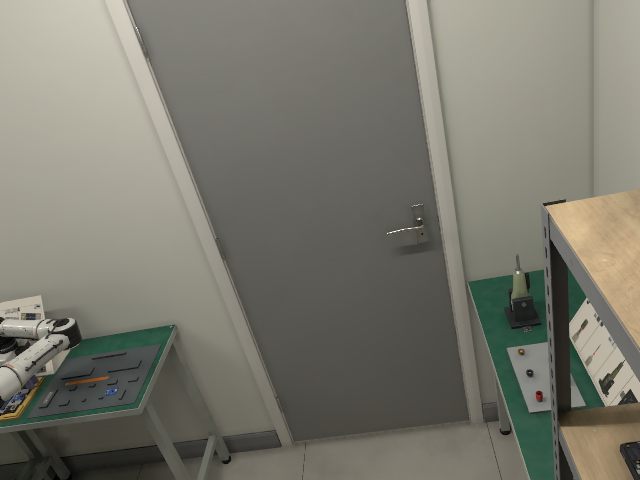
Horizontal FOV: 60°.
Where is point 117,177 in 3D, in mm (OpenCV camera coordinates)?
(-694, -214, 1886)

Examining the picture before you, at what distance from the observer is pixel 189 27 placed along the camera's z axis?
1.630 m

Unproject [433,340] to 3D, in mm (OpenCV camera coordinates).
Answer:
(447, 396, 2168)

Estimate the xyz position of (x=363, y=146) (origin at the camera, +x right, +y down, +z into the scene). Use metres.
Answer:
(0.141, -0.303, 1.785)

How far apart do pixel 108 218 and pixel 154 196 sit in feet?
0.666

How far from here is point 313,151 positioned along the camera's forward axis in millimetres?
1803

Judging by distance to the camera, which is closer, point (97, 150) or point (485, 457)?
point (97, 150)

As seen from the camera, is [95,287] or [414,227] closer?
[414,227]

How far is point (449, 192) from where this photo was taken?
6.009 feet

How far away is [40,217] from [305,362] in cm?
114.7

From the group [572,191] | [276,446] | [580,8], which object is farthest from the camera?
[276,446]

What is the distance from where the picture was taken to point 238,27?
63.88 inches

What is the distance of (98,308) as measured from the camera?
217.6cm

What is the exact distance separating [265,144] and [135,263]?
0.700m

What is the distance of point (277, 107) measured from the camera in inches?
68.34

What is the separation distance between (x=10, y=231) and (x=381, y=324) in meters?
1.426

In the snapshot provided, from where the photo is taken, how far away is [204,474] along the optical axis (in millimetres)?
2233

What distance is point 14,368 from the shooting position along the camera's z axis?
5.008 feet

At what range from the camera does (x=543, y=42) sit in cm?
159.6

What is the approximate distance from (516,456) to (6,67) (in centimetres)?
229.1

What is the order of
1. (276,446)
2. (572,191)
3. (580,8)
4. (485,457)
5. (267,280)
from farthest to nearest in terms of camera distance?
(276,446) > (485,457) > (267,280) > (572,191) > (580,8)

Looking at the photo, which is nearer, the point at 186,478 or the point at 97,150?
the point at 97,150

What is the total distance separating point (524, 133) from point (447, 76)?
0.312m
